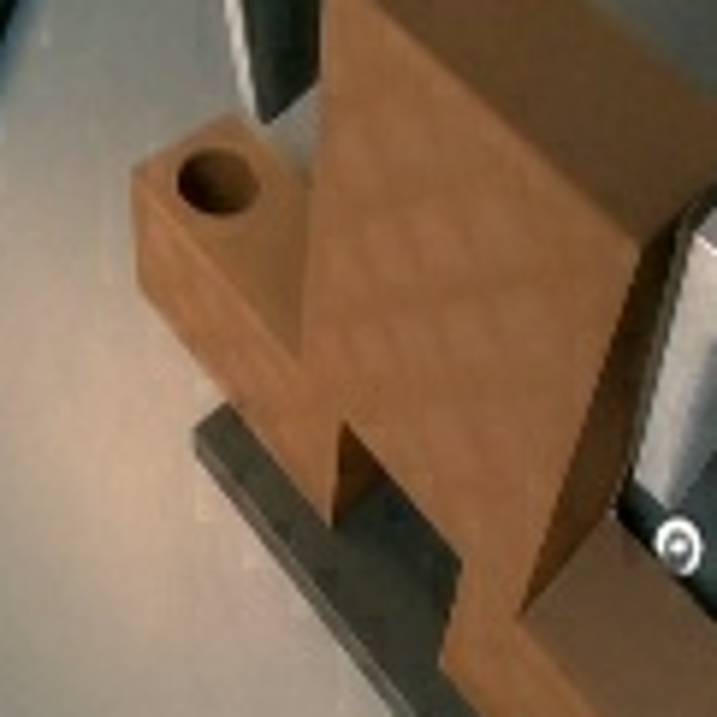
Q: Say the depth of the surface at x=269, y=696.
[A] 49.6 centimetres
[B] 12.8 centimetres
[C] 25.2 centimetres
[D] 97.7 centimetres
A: C
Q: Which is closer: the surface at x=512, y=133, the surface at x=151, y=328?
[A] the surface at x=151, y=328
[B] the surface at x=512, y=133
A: B
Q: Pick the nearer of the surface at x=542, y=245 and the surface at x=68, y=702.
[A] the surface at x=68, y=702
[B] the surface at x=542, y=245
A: B
